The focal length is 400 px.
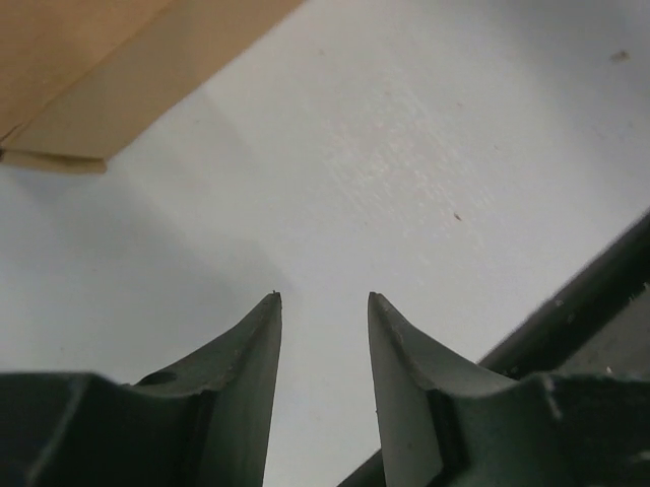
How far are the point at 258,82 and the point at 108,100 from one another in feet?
0.237

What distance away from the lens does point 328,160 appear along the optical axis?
0.213 meters

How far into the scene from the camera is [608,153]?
9.66 inches

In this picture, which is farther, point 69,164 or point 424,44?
point 424,44

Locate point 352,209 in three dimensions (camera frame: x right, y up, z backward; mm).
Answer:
(14, 21, -220)

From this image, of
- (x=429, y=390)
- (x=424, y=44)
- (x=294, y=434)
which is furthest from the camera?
(x=294, y=434)

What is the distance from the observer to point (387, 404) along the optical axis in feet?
0.328

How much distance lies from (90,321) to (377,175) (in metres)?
0.170

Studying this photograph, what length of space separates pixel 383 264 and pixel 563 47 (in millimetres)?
164

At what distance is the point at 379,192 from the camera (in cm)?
22.1

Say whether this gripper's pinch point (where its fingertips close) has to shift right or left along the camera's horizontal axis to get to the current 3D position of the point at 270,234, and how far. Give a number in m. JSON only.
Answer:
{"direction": "left", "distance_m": 0.029}

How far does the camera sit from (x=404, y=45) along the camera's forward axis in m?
0.211

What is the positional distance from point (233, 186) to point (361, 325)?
107 mm

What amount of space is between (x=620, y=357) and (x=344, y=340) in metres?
0.194

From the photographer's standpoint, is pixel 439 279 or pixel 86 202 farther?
pixel 439 279

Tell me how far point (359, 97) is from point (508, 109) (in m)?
0.089

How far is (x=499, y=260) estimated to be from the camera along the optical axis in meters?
0.243

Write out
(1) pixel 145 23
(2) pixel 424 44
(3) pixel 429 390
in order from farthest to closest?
(2) pixel 424 44 → (1) pixel 145 23 → (3) pixel 429 390

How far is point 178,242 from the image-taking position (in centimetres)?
20.6

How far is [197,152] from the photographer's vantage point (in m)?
0.200

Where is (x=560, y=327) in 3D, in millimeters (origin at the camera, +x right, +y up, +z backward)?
(152, -53, -259)

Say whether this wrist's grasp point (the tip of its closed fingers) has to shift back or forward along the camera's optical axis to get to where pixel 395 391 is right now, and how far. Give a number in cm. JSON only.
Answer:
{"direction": "back", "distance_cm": 6.2}

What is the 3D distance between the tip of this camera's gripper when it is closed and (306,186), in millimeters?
82

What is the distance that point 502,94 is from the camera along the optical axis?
0.226 meters

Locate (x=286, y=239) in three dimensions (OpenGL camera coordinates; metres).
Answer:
(-0.023, 0.004, -0.216)

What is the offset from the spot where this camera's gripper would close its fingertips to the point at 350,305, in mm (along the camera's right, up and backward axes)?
(15, -16, -79)

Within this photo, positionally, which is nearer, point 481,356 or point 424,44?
point 424,44
